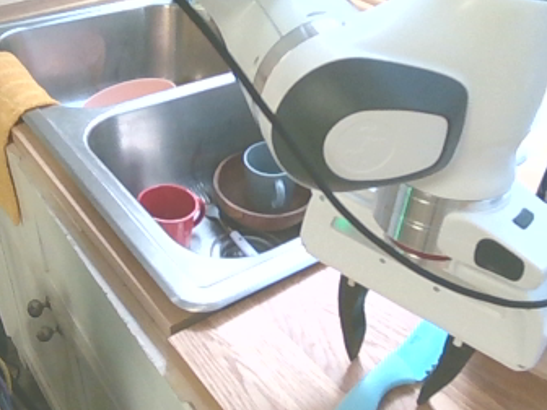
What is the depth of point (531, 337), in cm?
42.1
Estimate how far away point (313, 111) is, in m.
0.34
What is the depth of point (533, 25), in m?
0.35
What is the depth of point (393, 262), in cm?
48.4
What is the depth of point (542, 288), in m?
0.41
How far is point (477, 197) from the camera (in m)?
0.40
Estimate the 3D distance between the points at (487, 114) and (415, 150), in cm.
5.0
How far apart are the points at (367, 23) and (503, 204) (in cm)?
15.4
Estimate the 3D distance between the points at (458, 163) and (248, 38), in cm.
15.3
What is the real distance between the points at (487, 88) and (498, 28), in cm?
3.4
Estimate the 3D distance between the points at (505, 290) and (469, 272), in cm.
2.4
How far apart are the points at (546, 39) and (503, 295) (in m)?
0.17
